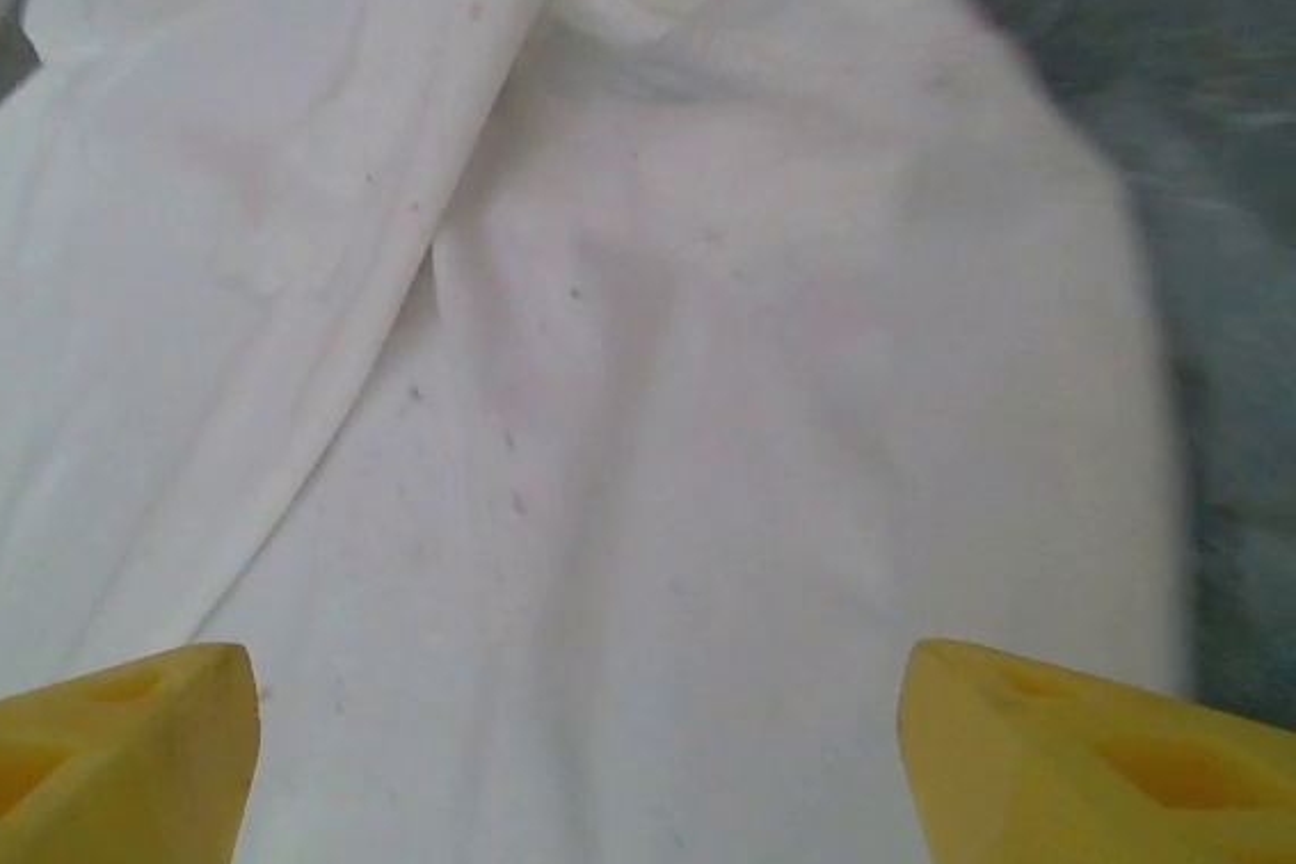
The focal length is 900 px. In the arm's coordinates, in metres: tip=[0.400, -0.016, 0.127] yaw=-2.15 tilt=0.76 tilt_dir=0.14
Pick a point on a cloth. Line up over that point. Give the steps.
Cloth: at (577, 410)
Spot straight below the gripper: (860, 555)
Gap right in the picture ≈ -0.069 m
Gap up in the picture ≈ 0.032 m
Picture right, in the arm's axes = (cos(yaw), sin(yaw)) = (cos(-2.15), sin(-2.15)) = (-0.547, -0.837)
Picture up, in the arm's axes = (-sin(yaw), cos(yaw)) = (0.837, -0.547)
Move = gap right * picture right + gap up * picture up = -0.069 * (-0.547, -0.837) + 0.032 * (0.837, -0.547) = (0.065, 0.040) m
Target = tip + move = (0.400, -0.016) + (0.065, 0.040) = (0.465, 0.024) m
Length of the move = sqrt(0.065^2 + 0.040^2) = 0.076 m
Lined up to begin with (within 0.02 m)? 0.076 >= 0.02, so no
